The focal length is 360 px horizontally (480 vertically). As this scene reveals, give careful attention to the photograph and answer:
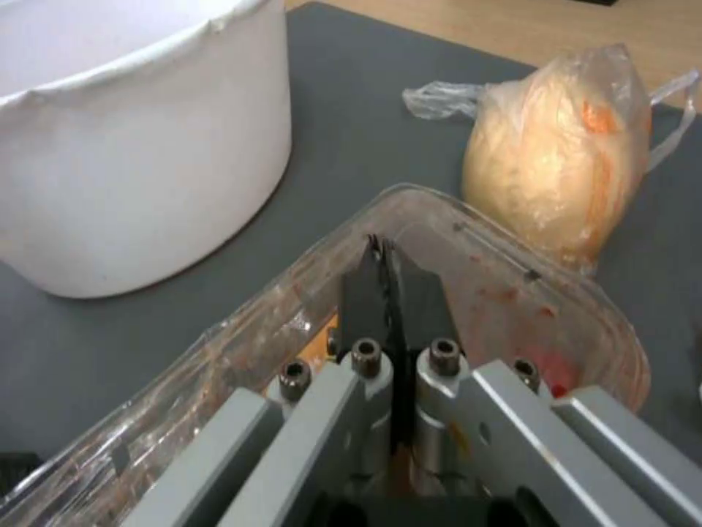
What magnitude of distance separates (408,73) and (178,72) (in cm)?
21.7

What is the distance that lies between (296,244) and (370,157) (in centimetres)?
7.5

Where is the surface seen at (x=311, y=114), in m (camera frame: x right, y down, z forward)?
(-0.031, -0.092, 0.292)

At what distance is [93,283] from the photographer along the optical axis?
18.8 centimetres

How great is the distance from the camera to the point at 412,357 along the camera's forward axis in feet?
0.31

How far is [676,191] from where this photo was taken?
18.6 cm

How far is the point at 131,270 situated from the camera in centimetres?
19.0

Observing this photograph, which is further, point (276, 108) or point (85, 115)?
point (276, 108)

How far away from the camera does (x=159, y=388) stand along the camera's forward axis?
0.16 metres

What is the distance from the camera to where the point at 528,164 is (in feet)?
0.49

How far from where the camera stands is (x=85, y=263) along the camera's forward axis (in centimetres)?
17.9

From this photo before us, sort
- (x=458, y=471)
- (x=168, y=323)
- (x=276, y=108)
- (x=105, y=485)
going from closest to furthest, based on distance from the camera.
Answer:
(x=458, y=471) → (x=105, y=485) → (x=168, y=323) → (x=276, y=108)

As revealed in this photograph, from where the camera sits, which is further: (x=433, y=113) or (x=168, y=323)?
(x=433, y=113)

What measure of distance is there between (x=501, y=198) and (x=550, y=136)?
27mm

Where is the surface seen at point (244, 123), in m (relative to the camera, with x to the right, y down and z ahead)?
(-0.057, -0.057, 0.192)

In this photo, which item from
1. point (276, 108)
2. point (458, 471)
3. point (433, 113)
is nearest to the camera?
point (458, 471)

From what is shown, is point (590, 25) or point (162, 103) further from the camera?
point (590, 25)

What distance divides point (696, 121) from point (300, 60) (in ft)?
1.03

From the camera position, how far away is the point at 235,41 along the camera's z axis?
0.540 feet

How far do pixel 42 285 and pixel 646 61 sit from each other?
43.2 cm

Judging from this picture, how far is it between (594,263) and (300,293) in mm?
138

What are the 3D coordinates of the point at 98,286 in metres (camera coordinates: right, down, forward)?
(-0.135, 0.009, 0.190)

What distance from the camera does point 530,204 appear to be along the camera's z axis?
15.3cm
